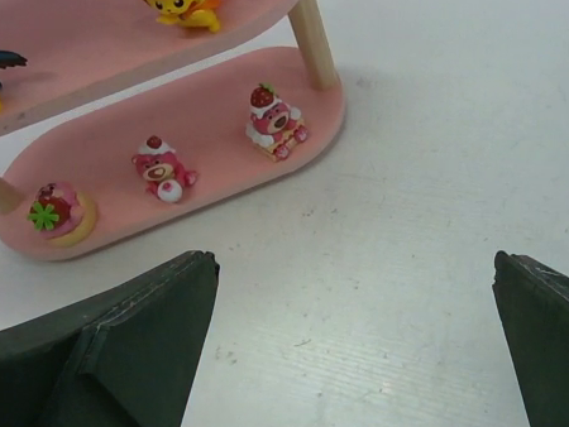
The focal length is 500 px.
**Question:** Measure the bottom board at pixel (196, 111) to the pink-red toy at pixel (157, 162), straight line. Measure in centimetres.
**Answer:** 11.2

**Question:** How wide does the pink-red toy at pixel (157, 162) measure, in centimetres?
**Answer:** 5.7

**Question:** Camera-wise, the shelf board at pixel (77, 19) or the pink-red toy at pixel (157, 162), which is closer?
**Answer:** shelf board

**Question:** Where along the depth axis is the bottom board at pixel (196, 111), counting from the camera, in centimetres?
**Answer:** 55.3

